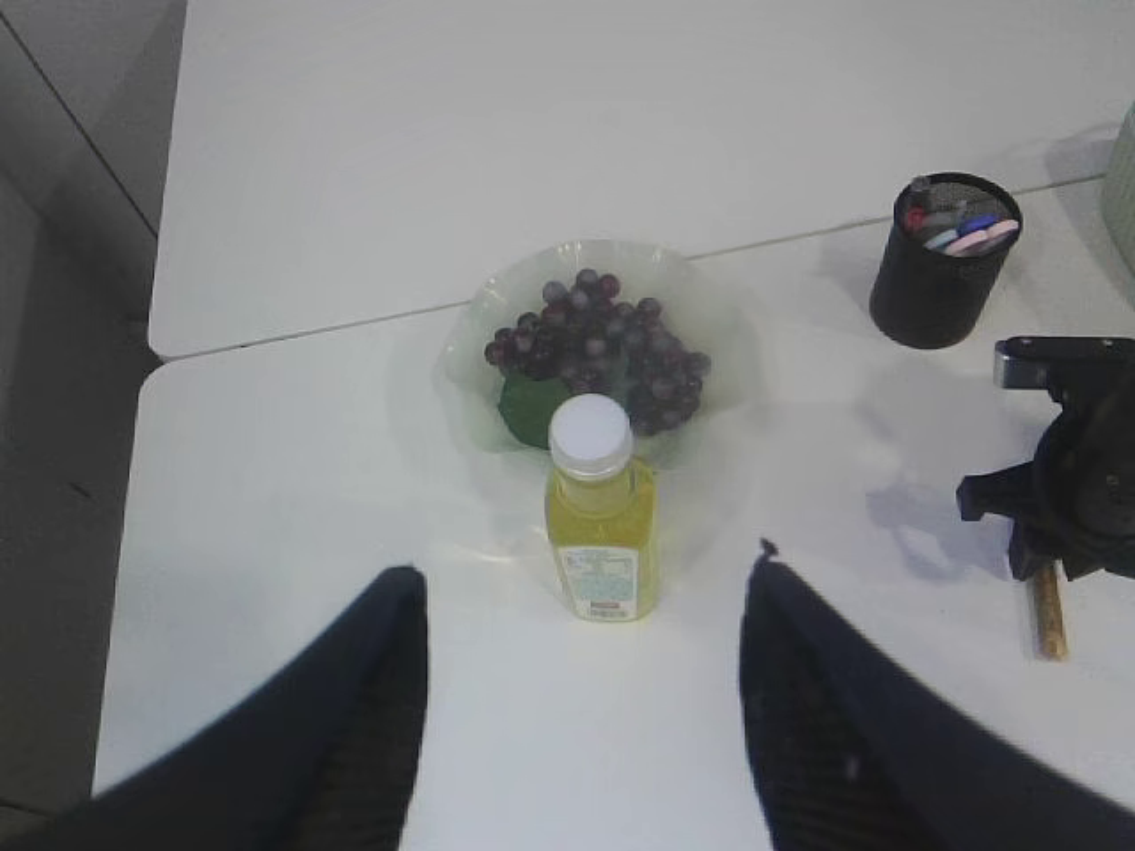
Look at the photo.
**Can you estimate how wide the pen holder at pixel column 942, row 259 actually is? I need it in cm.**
About 7.9cm.

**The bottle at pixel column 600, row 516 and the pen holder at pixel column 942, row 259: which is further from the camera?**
The pen holder.

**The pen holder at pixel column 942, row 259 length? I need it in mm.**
About 128mm.

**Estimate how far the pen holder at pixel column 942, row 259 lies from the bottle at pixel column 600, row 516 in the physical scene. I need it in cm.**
About 30.5cm.

